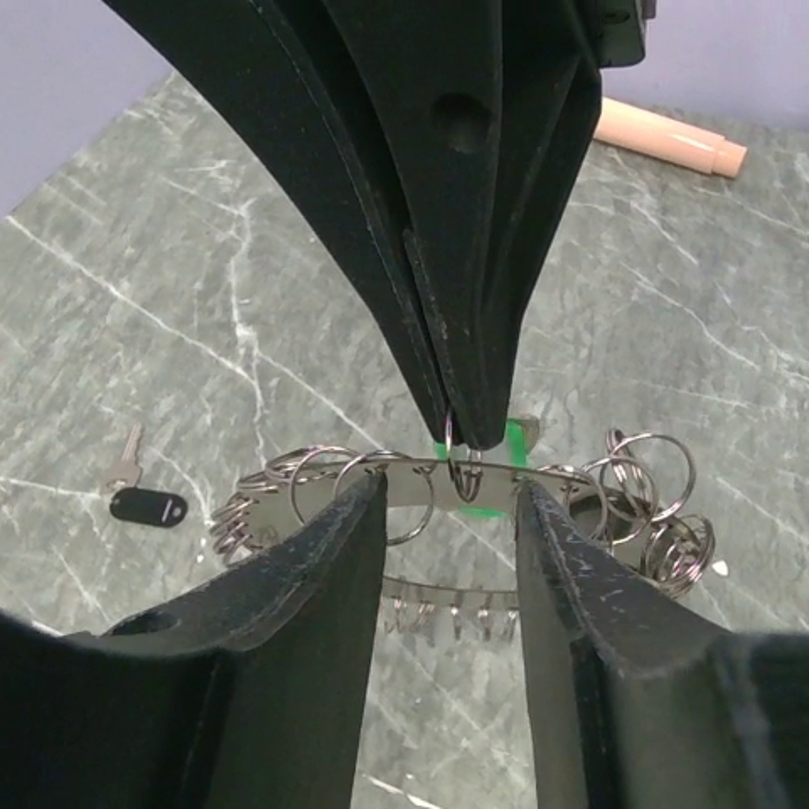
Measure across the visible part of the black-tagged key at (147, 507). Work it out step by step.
Real size ≈ 4.8 cm
Edge pixels: (112, 502), (185, 513)
Size in the image = sqrt((185 - 112)^2 + (513 - 502)^2) = 74 px
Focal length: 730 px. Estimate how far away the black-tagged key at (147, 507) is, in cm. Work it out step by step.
Depth = focal length * real size / size in the image = 730 * 4.8 / 74 = 47.4 cm
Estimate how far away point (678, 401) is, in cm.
48.1
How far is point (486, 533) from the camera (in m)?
0.435
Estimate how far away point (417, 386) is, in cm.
14.3
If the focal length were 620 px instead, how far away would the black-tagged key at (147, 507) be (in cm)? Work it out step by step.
Depth = focal length * real size / size in the image = 620 * 4.8 / 74 = 40.2 cm
